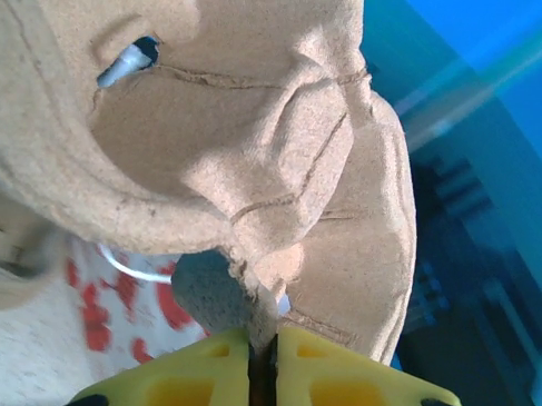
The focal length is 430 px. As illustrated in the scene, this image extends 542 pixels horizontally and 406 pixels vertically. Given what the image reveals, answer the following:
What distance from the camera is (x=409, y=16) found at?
0.69 m

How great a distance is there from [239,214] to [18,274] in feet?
1.26

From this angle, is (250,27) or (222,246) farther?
(250,27)

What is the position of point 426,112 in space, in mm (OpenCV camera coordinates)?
(331, -192, 926)

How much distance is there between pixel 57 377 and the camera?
43.3 cm

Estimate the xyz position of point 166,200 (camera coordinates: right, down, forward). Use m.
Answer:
(-0.016, 0.000, 0.064)

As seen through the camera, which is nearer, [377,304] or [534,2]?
[377,304]

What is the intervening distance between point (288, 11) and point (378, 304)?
108mm

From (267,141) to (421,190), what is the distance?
91.0 cm

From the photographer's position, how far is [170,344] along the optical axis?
36.4 cm

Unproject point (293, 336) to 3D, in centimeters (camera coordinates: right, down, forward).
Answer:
(0.4, 2.6, 8.4)

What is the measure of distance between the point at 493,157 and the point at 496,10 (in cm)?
26.9

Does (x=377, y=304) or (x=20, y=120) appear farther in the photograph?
(x=377, y=304)

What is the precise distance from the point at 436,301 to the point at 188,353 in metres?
0.88

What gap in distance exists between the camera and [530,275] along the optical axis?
769 mm

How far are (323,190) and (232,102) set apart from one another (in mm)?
27

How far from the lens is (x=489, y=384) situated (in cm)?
78.1

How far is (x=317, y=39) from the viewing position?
0.10m

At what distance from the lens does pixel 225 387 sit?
2.58 inches

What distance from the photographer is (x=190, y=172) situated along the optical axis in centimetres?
7.7

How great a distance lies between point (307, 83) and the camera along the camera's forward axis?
0.10 m

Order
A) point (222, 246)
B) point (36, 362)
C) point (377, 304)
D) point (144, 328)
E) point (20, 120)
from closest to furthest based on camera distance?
1. point (20, 120)
2. point (222, 246)
3. point (377, 304)
4. point (144, 328)
5. point (36, 362)

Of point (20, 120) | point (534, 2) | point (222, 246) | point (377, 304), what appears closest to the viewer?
point (20, 120)
